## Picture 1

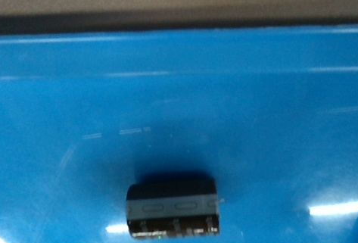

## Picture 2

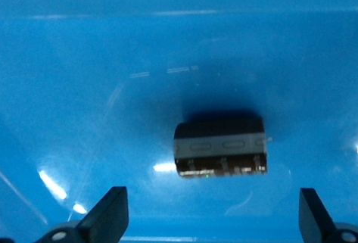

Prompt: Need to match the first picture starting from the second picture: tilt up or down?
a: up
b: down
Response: a

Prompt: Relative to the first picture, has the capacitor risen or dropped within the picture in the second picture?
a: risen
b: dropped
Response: a

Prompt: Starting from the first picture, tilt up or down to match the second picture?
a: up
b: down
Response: b

